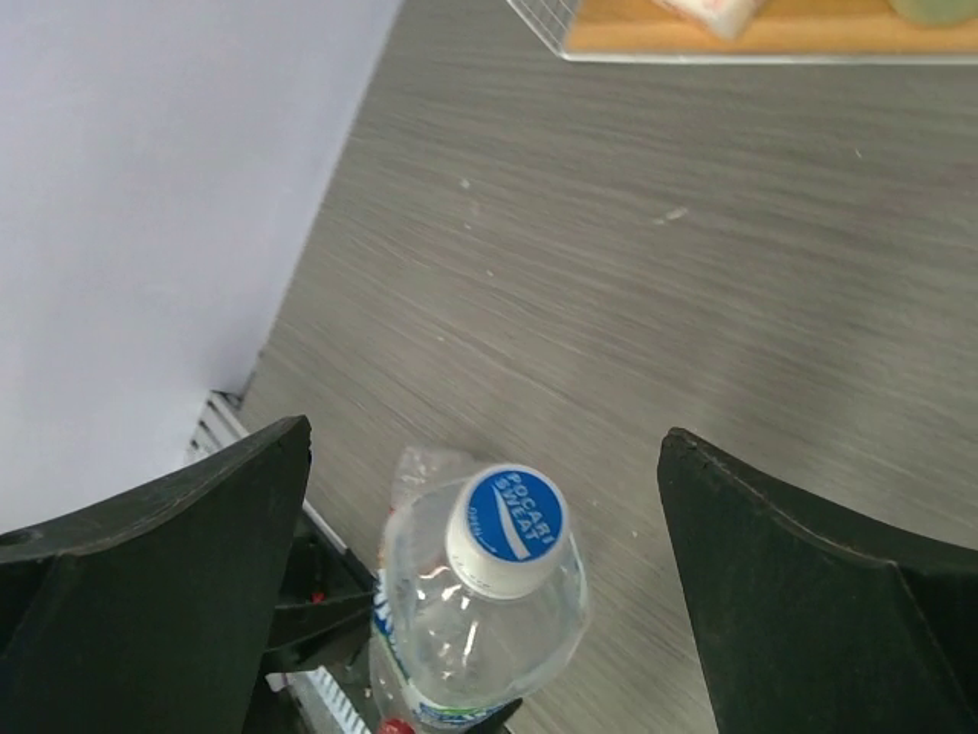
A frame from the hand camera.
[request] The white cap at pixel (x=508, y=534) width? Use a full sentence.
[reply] The white cap at pixel (x=508, y=534) has a width of 1.2 inches.
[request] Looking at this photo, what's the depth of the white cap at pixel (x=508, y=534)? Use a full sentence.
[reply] The estimated depth of the white cap at pixel (x=508, y=534) from the camera is 5.9 inches.
